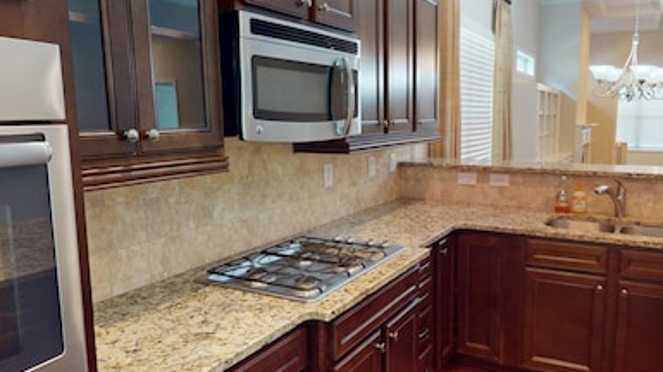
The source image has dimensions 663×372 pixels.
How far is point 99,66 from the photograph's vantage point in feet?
4.26

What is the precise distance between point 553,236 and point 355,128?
48.6 inches

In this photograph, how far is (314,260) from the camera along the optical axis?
2.08 m

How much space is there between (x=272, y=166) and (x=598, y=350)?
190 cm

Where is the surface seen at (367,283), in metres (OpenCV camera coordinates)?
(0.13, 0.34, 1.82)

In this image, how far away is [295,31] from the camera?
71.0 inches

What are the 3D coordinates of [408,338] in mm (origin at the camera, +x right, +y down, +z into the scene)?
(343, 663, 2231)

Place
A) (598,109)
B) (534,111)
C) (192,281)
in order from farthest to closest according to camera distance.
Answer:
(598,109), (534,111), (192,281)

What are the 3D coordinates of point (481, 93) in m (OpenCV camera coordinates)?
(1.36, -0.83, 4.55)

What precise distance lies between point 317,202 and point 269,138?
1021 mm

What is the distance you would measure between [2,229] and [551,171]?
9.33 ft

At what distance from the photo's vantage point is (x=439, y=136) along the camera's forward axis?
328 centimetres

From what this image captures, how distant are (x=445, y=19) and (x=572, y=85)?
12.7 ft

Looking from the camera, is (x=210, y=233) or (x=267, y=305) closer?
(x=267, y=305)

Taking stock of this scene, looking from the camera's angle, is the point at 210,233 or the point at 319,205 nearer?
the point at 210,233

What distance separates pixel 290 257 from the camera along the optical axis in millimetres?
2135

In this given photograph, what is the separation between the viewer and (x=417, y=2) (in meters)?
2.78

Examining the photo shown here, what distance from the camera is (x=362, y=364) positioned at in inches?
72.5

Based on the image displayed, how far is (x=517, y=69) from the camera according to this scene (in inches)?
230

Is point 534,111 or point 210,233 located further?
point 534,111

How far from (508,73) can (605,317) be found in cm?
297

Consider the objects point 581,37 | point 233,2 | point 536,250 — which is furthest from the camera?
point 581,37

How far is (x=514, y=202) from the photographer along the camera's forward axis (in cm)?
319
